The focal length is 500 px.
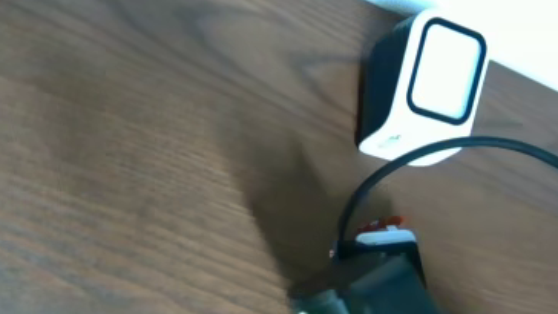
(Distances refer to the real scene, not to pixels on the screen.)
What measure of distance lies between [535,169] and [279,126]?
0.33 metres

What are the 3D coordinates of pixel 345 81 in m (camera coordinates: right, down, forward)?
(0.063, -0.074, 0.510)

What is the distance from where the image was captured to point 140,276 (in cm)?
36.7

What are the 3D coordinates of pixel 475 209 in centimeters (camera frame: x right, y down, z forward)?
(20.3, 5.5, 55.3)

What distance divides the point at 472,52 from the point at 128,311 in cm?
36.8

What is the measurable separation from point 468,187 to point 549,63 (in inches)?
7.42

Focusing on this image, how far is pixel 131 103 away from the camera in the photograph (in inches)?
15.63

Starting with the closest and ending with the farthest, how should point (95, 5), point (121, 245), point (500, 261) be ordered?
1. point (121, 245)
2. point (95, 5)
3. point (500, 261)

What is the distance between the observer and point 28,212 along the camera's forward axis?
0.34 m

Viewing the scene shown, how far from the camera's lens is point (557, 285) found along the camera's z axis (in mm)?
583

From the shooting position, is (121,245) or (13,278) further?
(121,245)

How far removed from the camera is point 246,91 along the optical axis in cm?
45.2

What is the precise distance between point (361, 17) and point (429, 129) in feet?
0.50

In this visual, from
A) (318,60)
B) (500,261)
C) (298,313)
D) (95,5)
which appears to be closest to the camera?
(298,313)

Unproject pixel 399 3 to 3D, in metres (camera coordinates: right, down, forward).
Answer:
(0.124, -0.162, 0.556)

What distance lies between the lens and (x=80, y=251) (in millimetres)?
350

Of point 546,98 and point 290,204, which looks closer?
point 290,204

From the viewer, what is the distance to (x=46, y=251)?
13.33 inches

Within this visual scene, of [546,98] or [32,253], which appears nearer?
[32,253]

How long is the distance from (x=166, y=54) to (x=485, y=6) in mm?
332

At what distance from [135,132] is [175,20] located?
0.11 meters

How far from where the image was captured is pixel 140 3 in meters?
0.42

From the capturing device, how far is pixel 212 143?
423 mm
